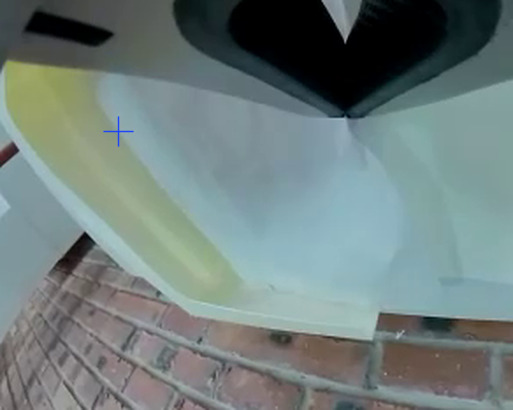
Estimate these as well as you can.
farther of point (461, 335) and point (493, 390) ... Point (461, 335).
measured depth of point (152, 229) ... 25.9 cm.
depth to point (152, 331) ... 43.2 cm.
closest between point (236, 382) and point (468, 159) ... Point (468, 159).
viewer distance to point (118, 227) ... 23.3 cm.
